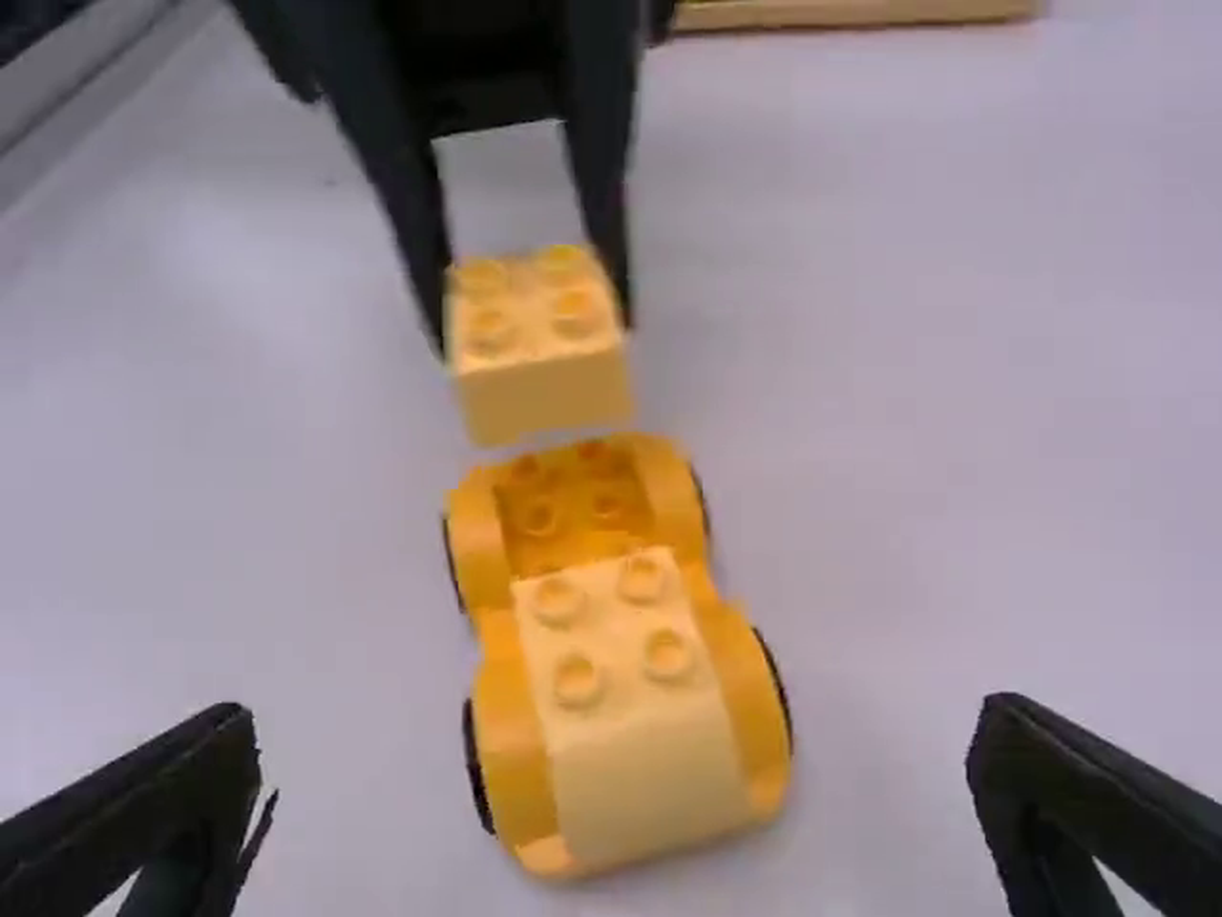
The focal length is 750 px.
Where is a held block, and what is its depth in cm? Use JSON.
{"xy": [547, 392], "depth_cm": 14.0}
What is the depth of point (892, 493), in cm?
20.3
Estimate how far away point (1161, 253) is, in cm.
26.0
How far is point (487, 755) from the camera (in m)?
0.133
